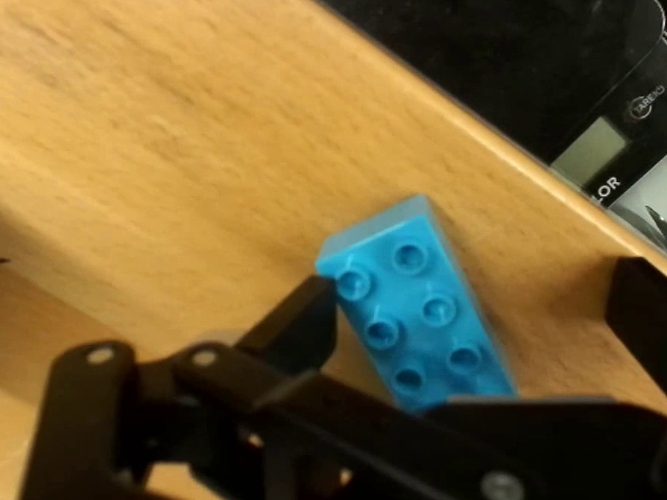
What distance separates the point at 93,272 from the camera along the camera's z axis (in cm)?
17.1

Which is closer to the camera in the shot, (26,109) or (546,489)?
(546,489)

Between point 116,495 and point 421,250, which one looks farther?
point 421,250

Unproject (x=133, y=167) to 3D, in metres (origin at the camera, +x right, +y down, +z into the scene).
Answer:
(-0.056, -0.023, 0.157)

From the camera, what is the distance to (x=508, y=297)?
0.158 meters

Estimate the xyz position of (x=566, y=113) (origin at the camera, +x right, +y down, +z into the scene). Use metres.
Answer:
(0.112, -0.066, 0.258)

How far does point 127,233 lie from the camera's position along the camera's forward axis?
0.165 meters

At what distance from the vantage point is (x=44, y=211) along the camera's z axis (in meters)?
0.166

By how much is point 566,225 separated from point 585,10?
0.474 ft

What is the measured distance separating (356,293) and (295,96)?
5.4 cm

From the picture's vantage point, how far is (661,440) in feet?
0.255

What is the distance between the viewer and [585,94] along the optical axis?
0.832ft

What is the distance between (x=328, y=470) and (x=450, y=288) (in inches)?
2.37

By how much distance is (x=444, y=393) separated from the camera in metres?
0.151

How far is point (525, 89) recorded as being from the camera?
0.835 feet

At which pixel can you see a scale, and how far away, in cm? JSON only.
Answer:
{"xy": [586, 153], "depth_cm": 26.5}

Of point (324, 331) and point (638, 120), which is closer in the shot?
point (324, 331)

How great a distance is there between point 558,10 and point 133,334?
0.729ft
